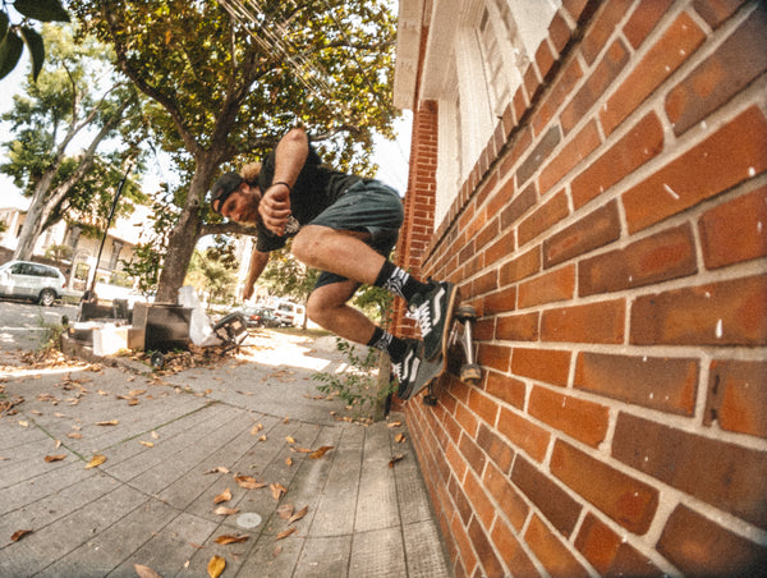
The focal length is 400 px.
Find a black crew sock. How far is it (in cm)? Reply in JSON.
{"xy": [399, 281], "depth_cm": 172.6}
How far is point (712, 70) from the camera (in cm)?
73.6
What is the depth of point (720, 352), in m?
0.692
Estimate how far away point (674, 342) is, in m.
0.745
